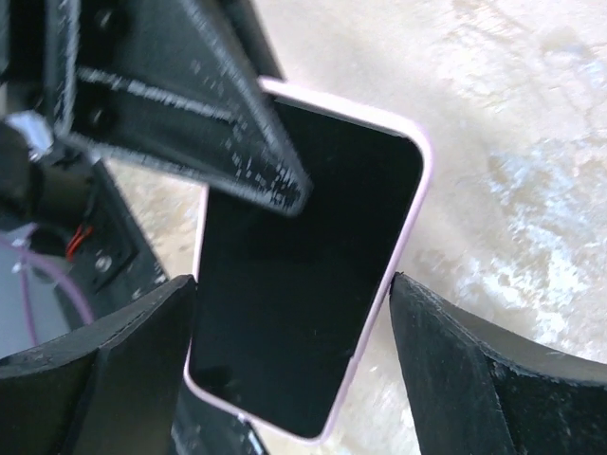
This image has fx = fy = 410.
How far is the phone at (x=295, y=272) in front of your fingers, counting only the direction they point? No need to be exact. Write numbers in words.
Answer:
One centimetre.
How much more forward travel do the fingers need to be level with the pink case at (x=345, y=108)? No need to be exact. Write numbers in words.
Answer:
Three centimetres.
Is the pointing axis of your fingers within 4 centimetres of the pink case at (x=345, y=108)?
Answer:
No.
